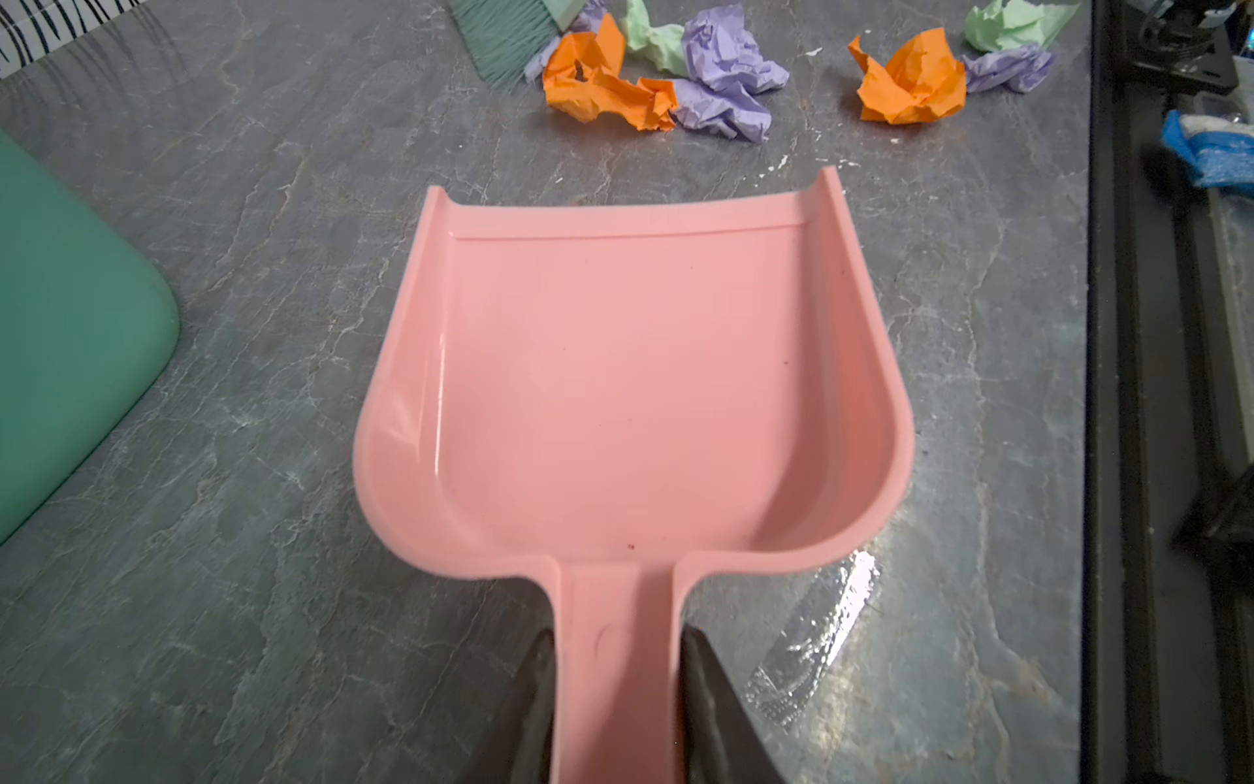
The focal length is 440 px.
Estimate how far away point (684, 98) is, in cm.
28.8
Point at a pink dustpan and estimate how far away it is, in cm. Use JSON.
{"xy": [637, 412], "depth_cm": 13.7}
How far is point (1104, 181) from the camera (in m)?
0.268
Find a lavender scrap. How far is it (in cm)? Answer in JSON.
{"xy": [1016, 66], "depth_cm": 29.5}
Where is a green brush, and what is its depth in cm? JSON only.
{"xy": [507, 28], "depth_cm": 34.6}
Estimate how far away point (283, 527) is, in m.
0.179
